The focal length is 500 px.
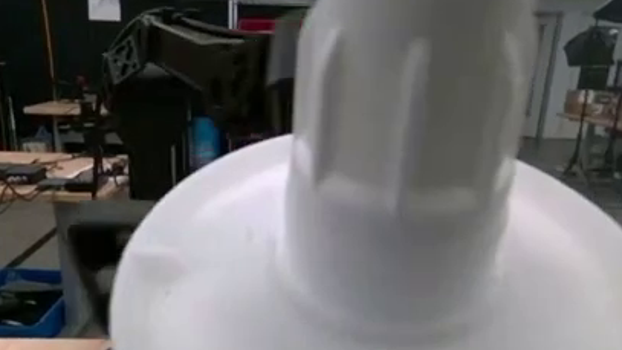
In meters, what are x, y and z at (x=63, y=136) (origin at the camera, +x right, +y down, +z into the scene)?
(-2.286, -0.350, 4.492)

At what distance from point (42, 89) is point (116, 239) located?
536.1 cm

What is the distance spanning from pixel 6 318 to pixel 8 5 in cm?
369.8

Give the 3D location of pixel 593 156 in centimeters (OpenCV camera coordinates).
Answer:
(258.7, -16.0, 463.6)

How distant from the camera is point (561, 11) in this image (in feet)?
16.399

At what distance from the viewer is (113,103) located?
1.528 ft

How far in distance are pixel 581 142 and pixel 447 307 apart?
5.298 meters

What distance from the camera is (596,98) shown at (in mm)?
4679

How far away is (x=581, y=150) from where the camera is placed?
4.713 metres

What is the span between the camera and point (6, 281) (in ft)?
7.769

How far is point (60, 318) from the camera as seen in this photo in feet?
7.042

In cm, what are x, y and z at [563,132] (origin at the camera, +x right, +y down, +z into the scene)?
(240.8, -40.1, 485.2)

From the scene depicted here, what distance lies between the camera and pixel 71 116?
4485 mm

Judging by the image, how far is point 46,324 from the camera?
2039 millimetres

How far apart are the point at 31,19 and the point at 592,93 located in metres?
5.326

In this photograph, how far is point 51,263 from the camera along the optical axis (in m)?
2.913

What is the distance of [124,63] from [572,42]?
5309 mm
